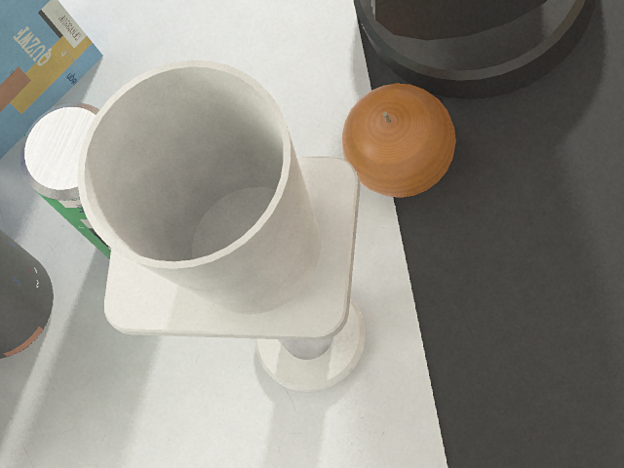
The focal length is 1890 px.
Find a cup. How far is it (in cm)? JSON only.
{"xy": [202, 185], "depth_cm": 87.3}
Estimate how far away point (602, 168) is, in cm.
103.4
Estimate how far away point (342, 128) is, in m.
1.076
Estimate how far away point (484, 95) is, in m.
1.055
